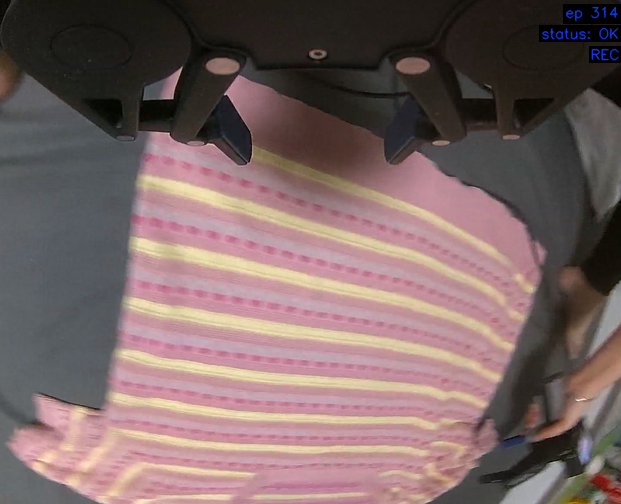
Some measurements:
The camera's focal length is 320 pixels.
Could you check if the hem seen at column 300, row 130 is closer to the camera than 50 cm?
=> Yes.
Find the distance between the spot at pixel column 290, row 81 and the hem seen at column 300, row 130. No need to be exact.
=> Roughly 4 cm.
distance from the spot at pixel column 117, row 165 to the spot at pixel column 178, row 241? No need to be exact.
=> Roughly 8 cm.
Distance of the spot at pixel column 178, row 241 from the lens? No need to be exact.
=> Roughly 24 cm.
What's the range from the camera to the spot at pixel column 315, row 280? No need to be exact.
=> Roughly 28 cm.
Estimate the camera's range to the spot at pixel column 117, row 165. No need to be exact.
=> Roughly 22 cm.
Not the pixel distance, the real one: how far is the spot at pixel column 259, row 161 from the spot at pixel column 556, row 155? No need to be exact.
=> Roughly 43 cm.
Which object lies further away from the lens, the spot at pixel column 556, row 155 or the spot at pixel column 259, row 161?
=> The spot at pixel column 556, row 155.
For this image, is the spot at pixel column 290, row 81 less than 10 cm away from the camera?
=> No.
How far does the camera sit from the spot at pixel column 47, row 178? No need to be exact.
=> Roughly 20 cm.
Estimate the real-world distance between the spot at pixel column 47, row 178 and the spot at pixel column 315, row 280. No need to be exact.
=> Roughly 25 cm.
